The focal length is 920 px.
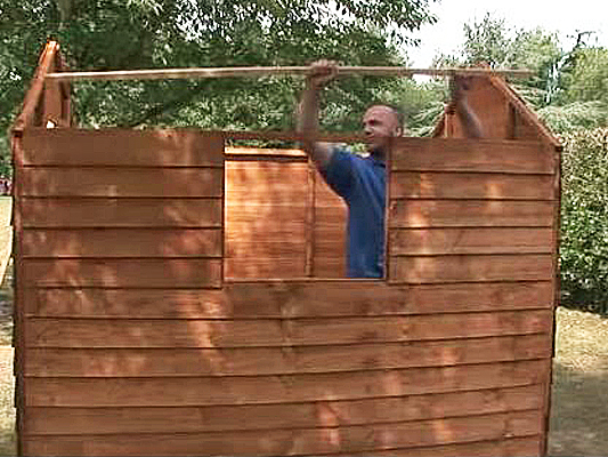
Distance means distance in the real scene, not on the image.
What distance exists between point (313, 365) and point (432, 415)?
2.05 ft

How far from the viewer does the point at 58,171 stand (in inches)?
137

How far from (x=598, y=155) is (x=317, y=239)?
524 centimetres

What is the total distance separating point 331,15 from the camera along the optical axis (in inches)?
377

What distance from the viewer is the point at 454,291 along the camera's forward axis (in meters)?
3.88

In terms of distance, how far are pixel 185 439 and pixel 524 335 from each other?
1543mm

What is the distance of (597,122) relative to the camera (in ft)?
120

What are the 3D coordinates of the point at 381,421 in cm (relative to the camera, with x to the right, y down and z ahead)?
(33, 81, 387)

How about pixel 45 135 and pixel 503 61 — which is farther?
pixel 503 61

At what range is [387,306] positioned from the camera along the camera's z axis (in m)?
3.77

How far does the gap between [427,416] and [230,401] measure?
876mm

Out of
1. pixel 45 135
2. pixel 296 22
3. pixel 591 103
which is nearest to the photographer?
pixel 45 135

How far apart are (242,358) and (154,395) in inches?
14.8

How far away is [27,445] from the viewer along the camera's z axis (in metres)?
3.59

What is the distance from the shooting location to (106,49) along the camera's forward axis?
351 inches

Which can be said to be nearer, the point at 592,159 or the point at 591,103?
the point at 592,159

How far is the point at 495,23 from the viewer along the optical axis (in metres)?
40.3

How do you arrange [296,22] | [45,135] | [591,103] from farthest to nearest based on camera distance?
[591,103], [296,22], [45,135]

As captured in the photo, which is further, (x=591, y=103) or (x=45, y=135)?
(x=591, y=103)

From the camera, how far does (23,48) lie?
27.9ft

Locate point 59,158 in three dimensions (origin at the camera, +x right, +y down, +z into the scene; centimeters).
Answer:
(-92, -26, 345)

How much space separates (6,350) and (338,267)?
3.43 metres

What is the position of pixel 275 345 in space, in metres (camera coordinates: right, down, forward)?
(-0.11, 0.47, 3.66)
